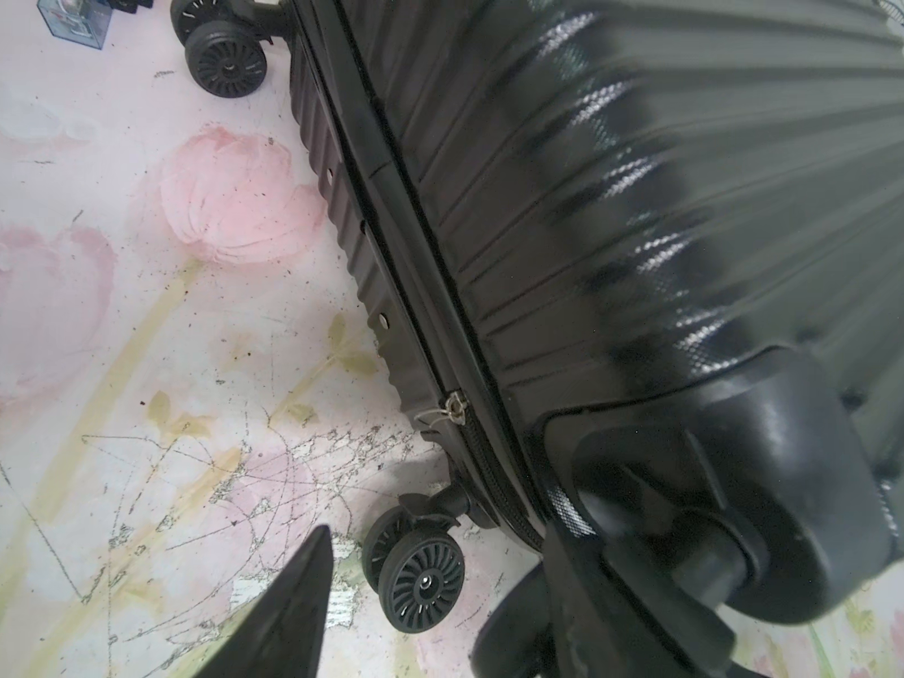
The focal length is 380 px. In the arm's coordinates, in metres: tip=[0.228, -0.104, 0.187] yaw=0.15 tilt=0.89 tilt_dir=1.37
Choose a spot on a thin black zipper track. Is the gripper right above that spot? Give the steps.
Thin black zipper track: pixel (486, 463)
Where the gripper would land: (335, 505)
Error right in the image ≈ 0.042 m
Error up in the image ≈ 0.021 m
Image right, in the arm's axes = (cos(yaw), sin(yaw)) = (cos(0.15), sin(0.15)) = (0.989, 0.149)
Image up, in the arm's axes = (-sin(yaw), cos(yaw)) = (-0.149, 0.989)
Move = error right * image right + error up * image up = 0.042 * (0.989, 0.149) + 0.021 * (-0.149, 0.989) = (0.038, 0.027) m
Target = tip + move = (0.228, -0.104) + (0.038, 0.027) = (0.266, -0.077) m
Distance to move = sqrt(0.038^2 + 0.027^2) = 0.047 m
Lined up (within 0.02 m)? 0.047 >= 0.02, so no
